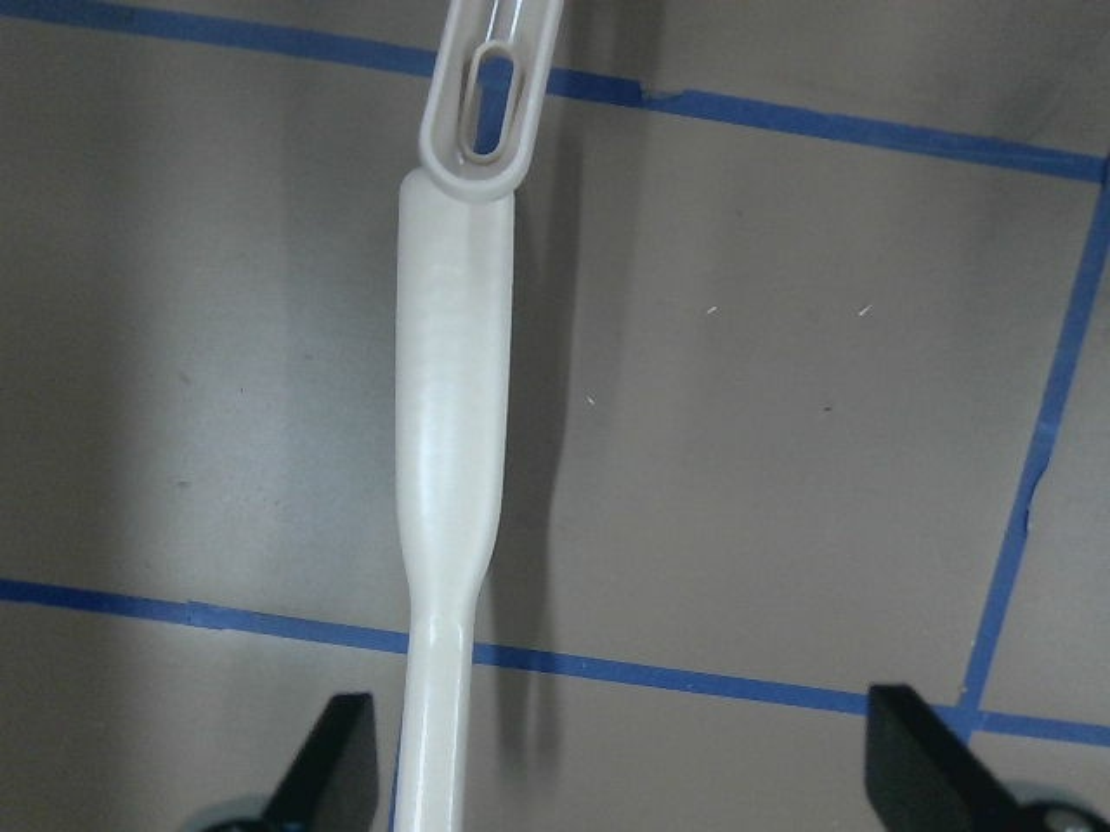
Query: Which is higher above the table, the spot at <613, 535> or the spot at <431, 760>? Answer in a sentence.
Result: It's the spot at <431, 760>.
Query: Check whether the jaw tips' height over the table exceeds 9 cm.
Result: yes
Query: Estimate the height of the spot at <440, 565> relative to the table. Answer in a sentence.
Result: Its height is 6.0 cm.
